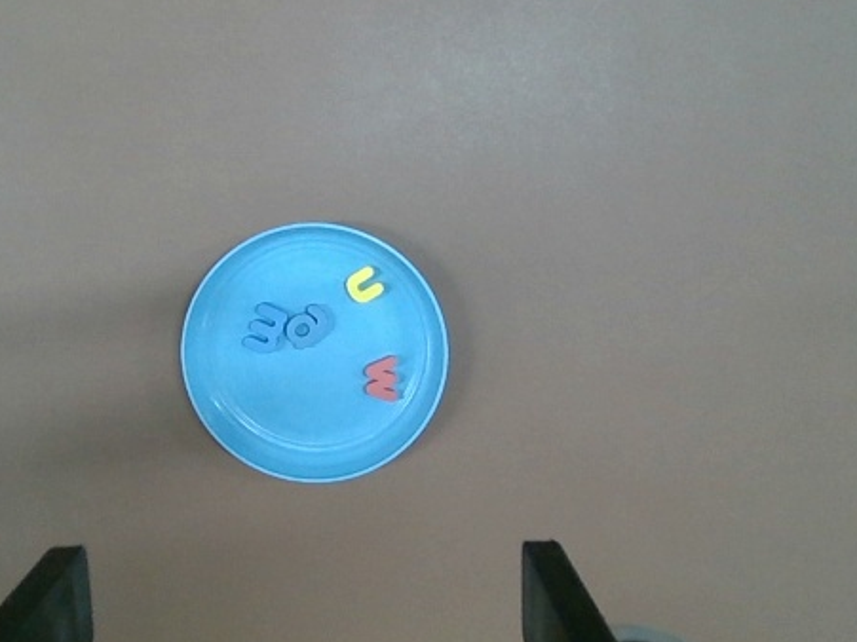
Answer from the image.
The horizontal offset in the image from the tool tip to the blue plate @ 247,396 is 69 mm to the left.
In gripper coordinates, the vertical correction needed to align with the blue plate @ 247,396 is 73 mm down.
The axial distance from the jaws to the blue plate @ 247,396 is 403 mm.
